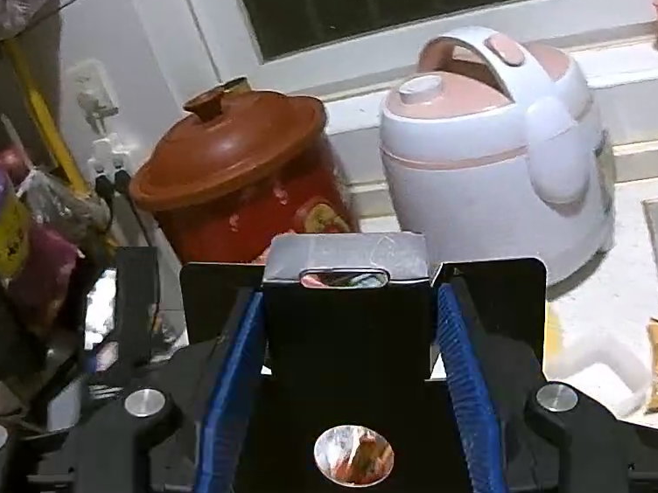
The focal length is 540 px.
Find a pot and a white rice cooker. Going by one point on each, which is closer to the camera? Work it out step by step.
Pot: pixel (243, 170), depth ≈ 48.0 cm
White rice cooker: pixel (496, 147), depth ≈ 38.8 cm
Depths: 38.8 < 48.0
Closer: white rice cooker
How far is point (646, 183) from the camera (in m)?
0.556
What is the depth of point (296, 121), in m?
0.538
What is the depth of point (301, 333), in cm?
11.7
